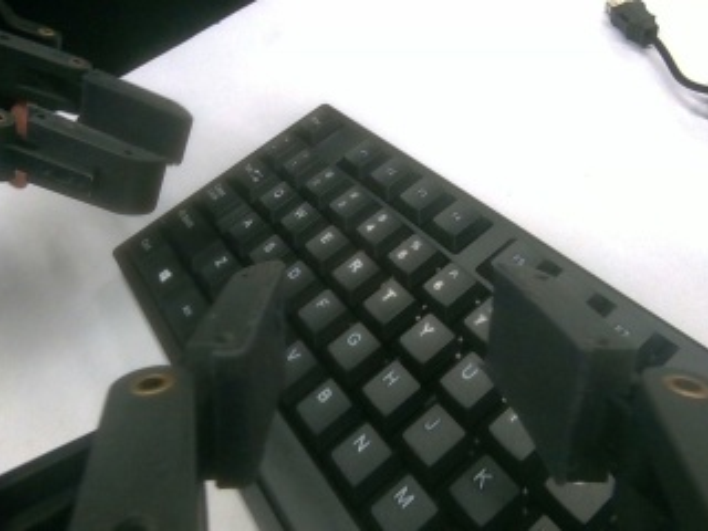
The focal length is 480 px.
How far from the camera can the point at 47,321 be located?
0.723ft

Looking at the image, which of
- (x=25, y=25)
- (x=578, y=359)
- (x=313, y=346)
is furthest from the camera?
(x=25, y=25)

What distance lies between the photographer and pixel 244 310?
0.069 meters

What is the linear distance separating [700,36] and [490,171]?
13.8 cm

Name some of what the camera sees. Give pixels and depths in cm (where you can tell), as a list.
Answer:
- USB plug [631, 21]
- keys [363, 222]: 18.7 cm

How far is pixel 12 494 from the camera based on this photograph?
0.174ft

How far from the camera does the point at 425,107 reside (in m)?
0.258

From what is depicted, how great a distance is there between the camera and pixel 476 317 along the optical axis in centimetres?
15.2

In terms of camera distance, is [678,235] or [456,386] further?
[678,235]

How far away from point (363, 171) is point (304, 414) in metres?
0.107

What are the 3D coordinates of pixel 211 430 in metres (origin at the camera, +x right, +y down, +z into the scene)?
(-0.019, 0.022, 0.064)

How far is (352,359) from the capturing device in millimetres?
154

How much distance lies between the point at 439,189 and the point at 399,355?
0.227 feet

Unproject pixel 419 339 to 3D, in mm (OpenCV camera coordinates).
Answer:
(21, 23, 152)

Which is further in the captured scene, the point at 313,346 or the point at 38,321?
the point at 38,321

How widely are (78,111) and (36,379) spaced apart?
0.114 m

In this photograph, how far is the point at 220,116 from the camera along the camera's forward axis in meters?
0.294

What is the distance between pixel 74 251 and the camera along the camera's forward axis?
24.5 cm
